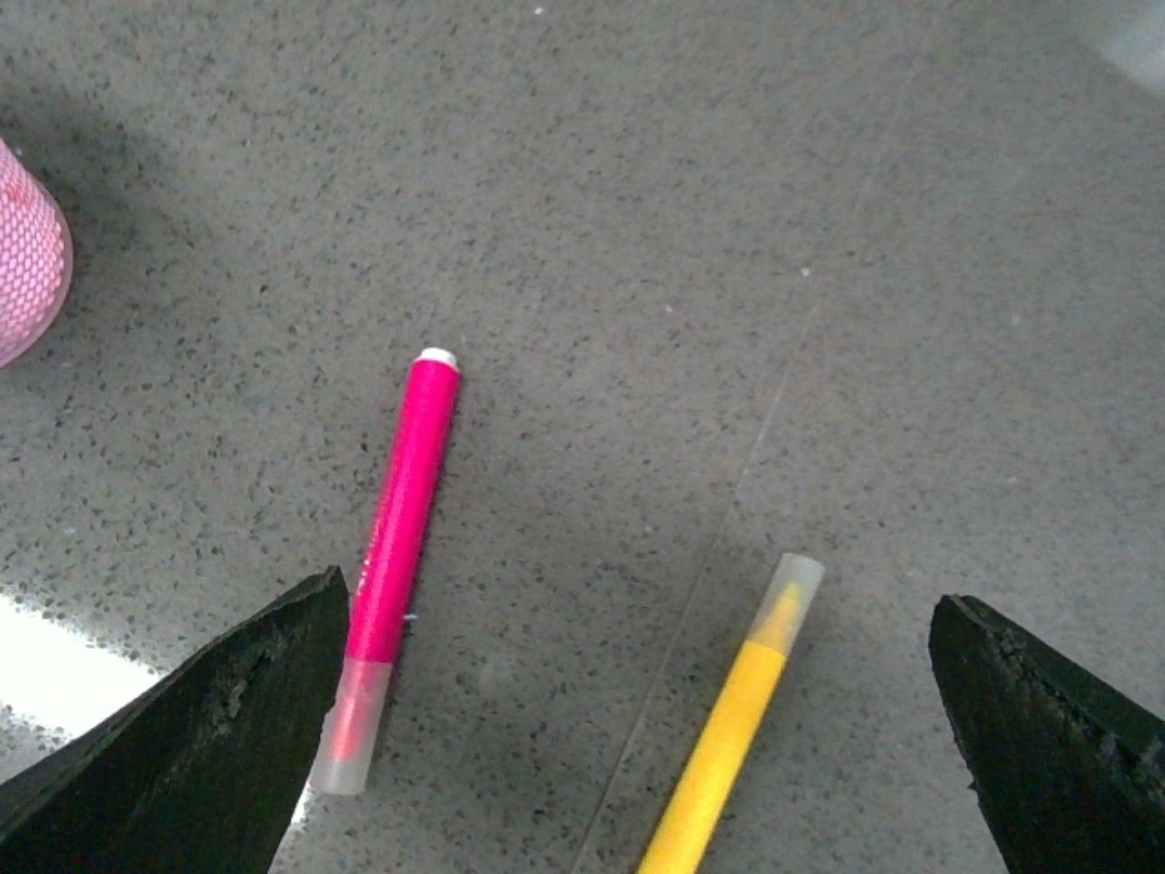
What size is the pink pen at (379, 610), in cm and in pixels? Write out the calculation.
Actual size ≈ 12.6 cm
Edges: (335, 793), (443, 350)
Size in pixels = sqrt((443 - 335)^2 + (793 - 350)^2) = 456 px
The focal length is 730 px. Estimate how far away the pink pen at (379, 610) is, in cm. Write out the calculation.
Distance from the camera = focal length * actual size / size in pixels = 730 * 12.6 / 456 = 20.2 cm
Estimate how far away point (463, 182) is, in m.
0.25
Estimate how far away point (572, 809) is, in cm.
21.2
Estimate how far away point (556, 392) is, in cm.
24.4
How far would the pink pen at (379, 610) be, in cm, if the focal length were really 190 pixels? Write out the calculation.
Distance from the camera = focal length * actual size / size in pixels = 190 * 12.6 / 456 = 5.2 cm
